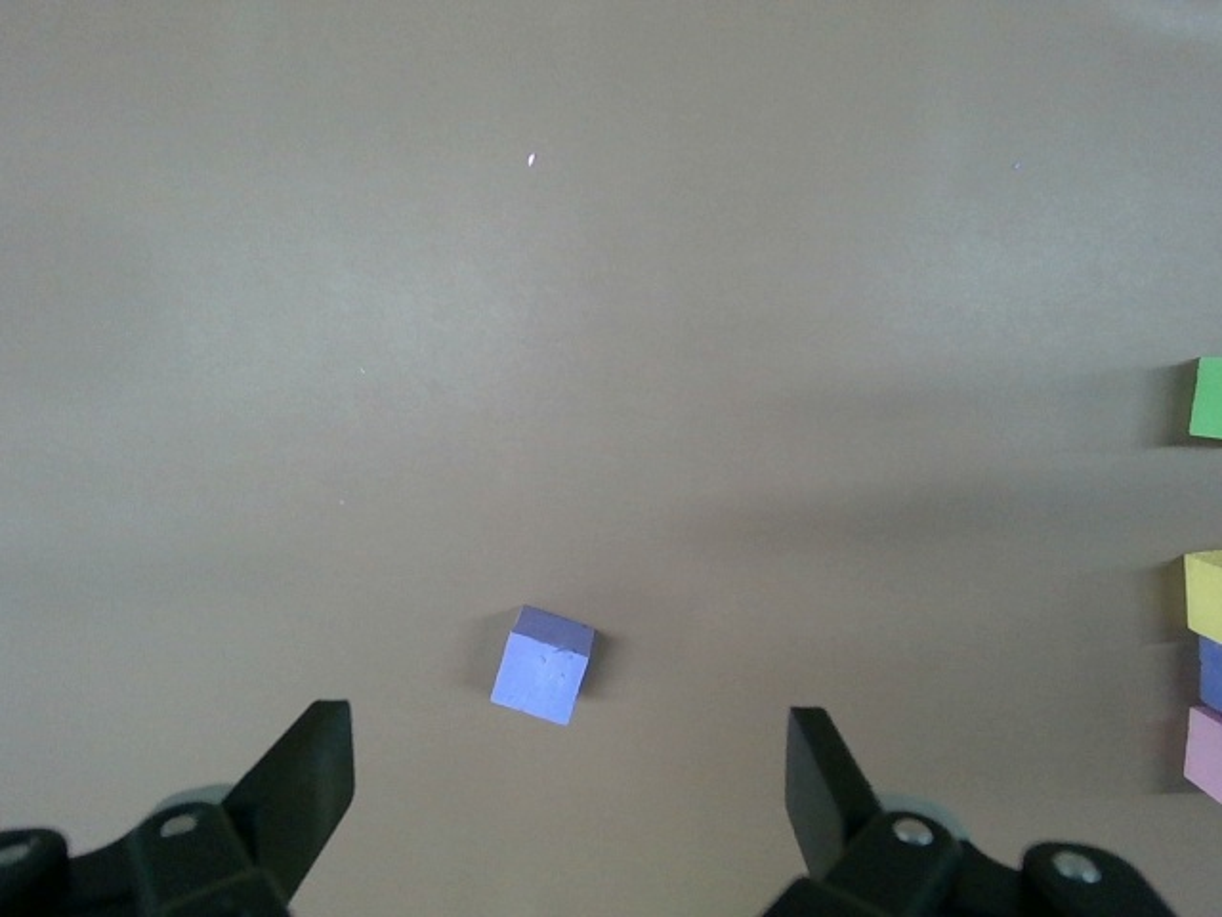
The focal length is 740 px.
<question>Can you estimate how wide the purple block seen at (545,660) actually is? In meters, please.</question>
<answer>0.060</answer>
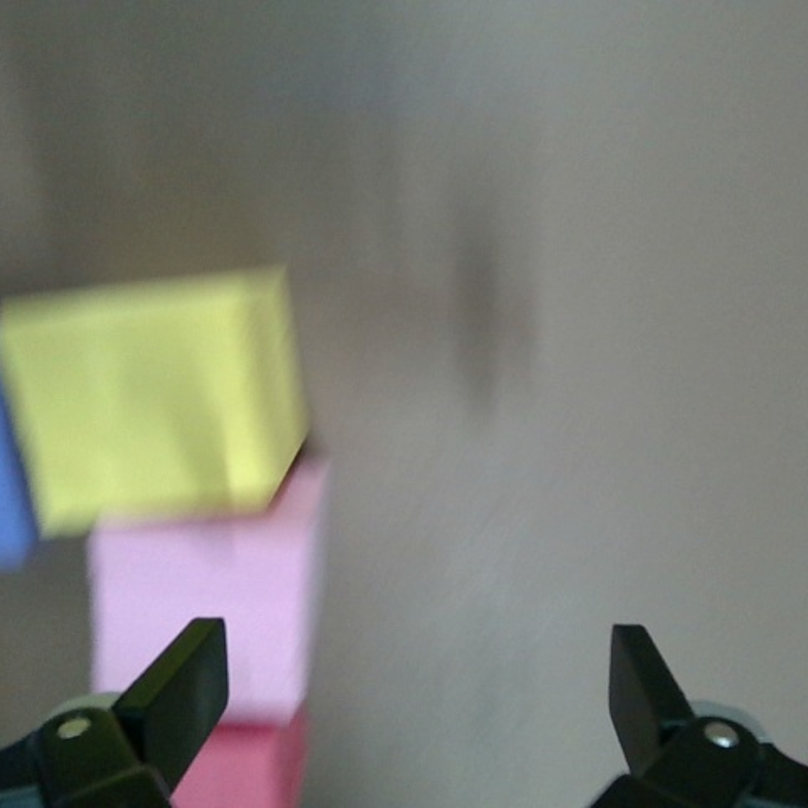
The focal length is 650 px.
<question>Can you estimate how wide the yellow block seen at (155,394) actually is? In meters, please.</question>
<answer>0.088</answer>
